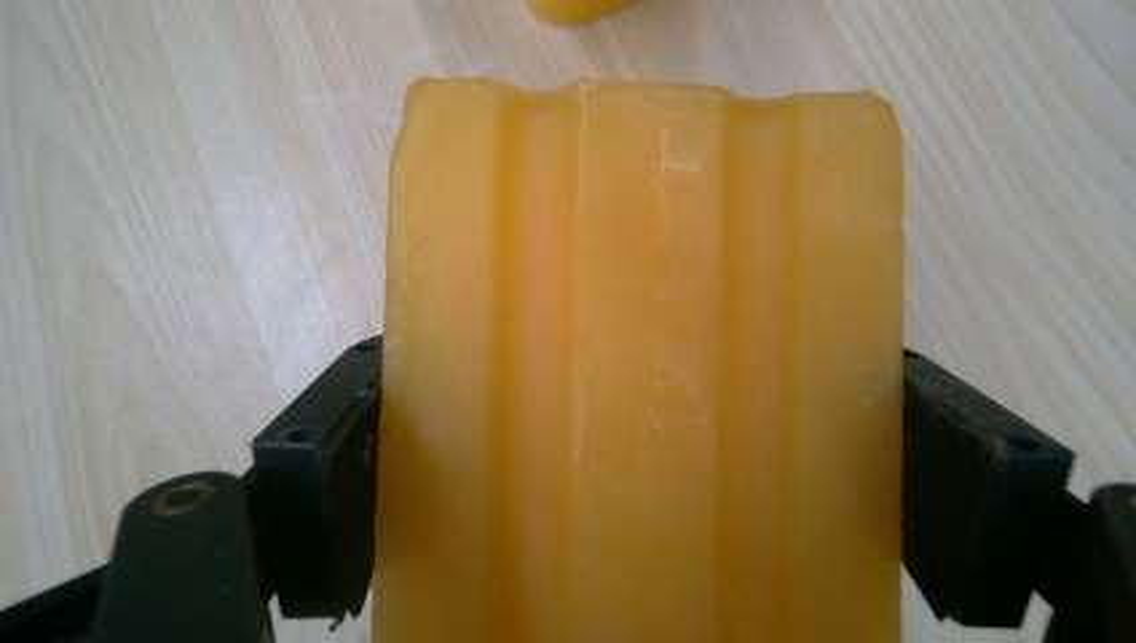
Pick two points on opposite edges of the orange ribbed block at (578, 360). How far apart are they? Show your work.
Actual span: about 6.7 cm
Opposite edges: (384, 359), (901, 364)
Apparent span = sqrt((901 - 384)^2 + (364 - 359)^2) = 517 px
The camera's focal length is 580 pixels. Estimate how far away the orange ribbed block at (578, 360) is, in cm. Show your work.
Depth = focal length * actual span / apparent span = 580 * 6.7 / 517 = 7.5 cm
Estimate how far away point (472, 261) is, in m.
0.074
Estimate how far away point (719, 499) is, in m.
0.073
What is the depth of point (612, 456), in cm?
7.1
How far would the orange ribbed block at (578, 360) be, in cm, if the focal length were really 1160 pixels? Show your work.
Depth = focal length * actual span / apparent span = 1160 * 6.7 / 517 = 15.0 cm
